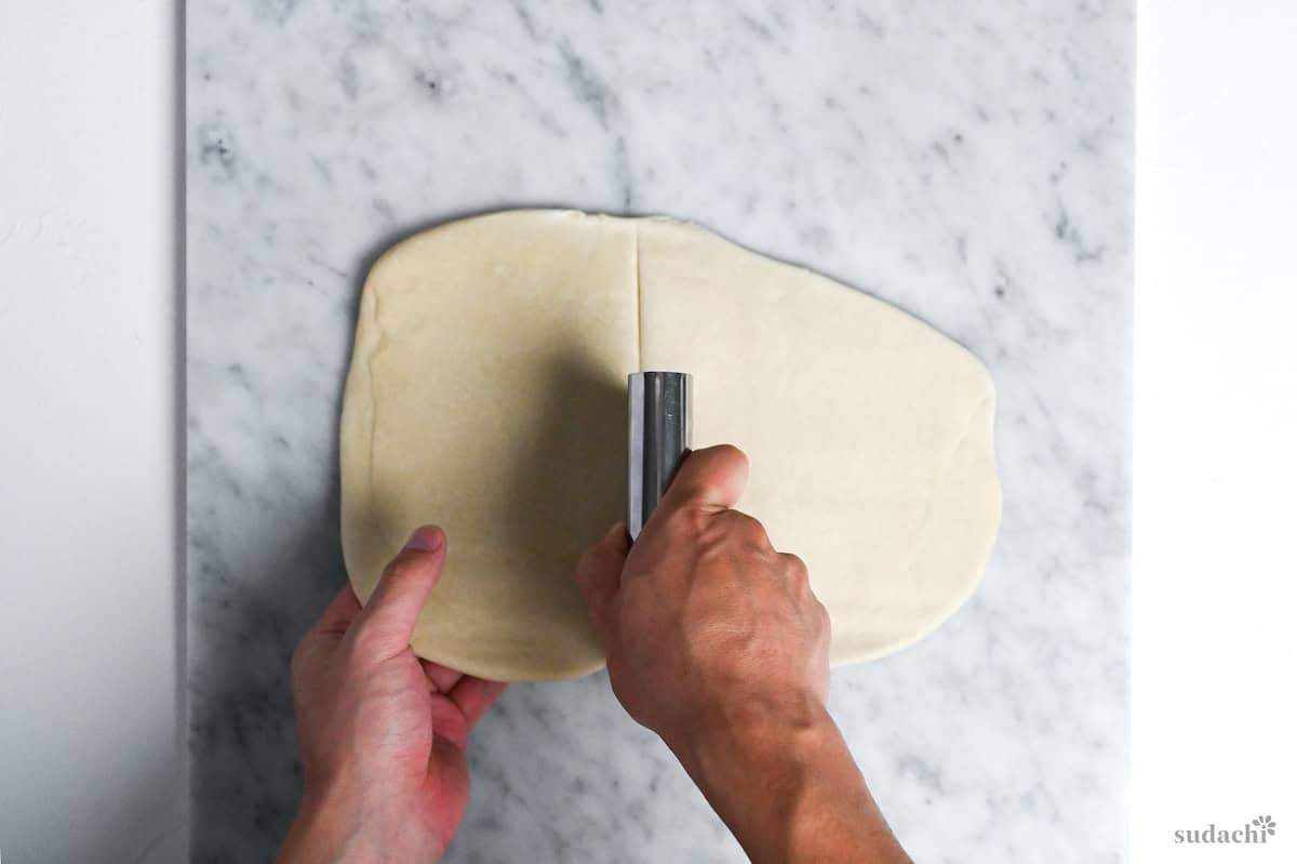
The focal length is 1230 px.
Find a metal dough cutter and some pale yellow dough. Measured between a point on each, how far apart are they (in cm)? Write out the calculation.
Metal dough cutter: pixel (655, 439), depth ≈ 55.3 cm
Pale yellow dough: pixel (553, 428), depth ≈ 61.2 cm
Offset across the image ≈ 5.0 cm
Depth offset = 61.2 - 55.3 = 5.9 cm
Distance = √(offset across the image² + depth offset²) = √(5.0² + 5.9²) = 7.7 cm
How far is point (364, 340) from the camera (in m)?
0.615
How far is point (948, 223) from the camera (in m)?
0.642
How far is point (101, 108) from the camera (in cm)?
63.7
